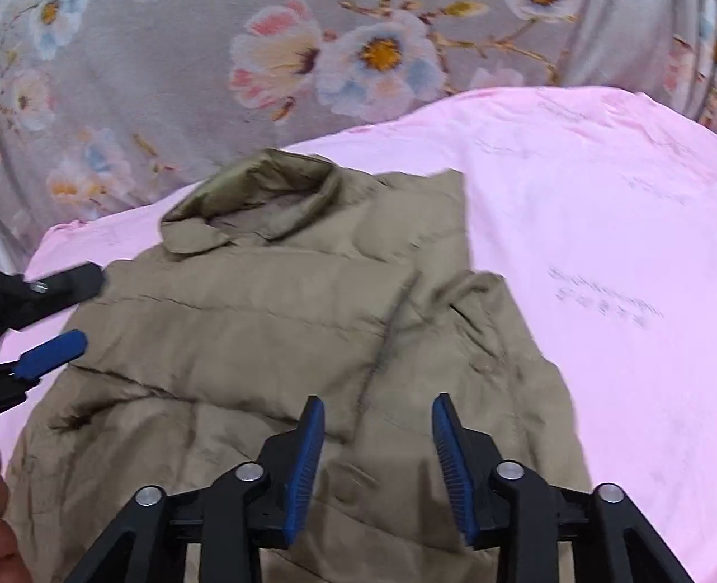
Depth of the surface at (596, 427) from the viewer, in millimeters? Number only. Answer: 147
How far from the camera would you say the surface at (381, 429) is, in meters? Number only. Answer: 0.152
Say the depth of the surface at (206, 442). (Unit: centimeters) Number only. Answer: 16.4
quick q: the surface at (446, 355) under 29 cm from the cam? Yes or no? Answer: yes
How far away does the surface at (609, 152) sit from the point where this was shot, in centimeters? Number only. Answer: 37.6
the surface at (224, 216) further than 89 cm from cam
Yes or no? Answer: no
